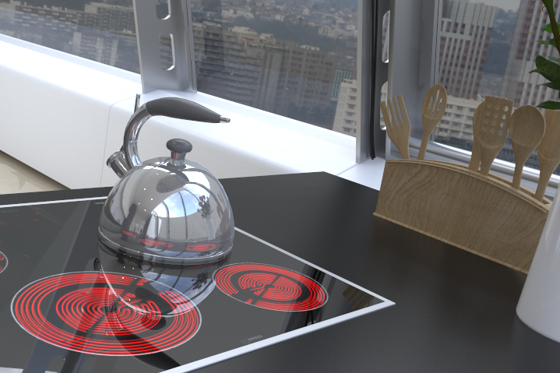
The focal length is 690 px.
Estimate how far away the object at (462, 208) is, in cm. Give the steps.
Edges: (383, 174), (541, 235)
True size ≈ 34.0 cm
Size in the image = √((541 − 383)² + (235 − 174)²) = 169 px
Distance = focal length × true size / size in the image = 690 × 34.0 / 169 = 138.8 cm
